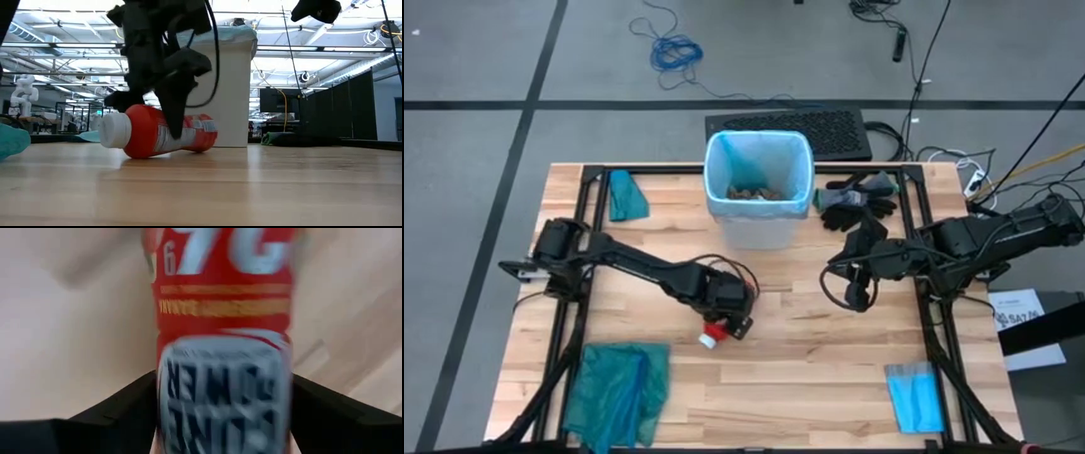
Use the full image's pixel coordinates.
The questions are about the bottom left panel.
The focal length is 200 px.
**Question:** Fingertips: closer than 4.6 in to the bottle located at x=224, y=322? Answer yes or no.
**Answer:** Yes.

